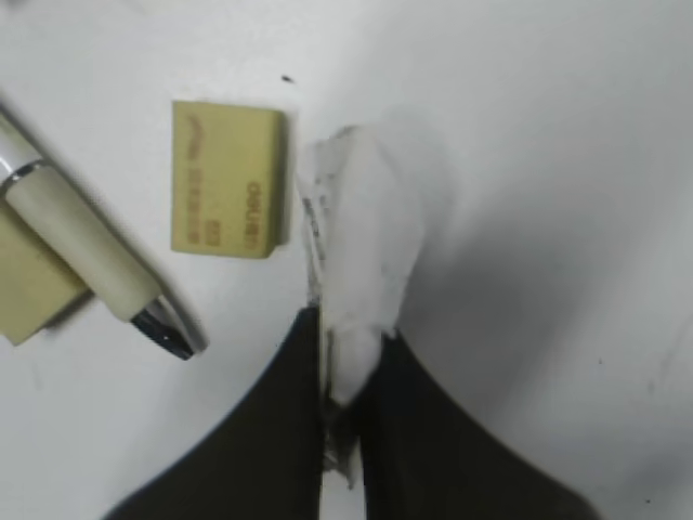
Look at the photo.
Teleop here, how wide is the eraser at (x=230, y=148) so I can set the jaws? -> Edge to edge, the eraser at (x=230, y=148) spans 2.3 cm.
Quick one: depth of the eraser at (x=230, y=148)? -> The distance between the lens and the eraser at (x=230, y=148) is 10.5 cm.
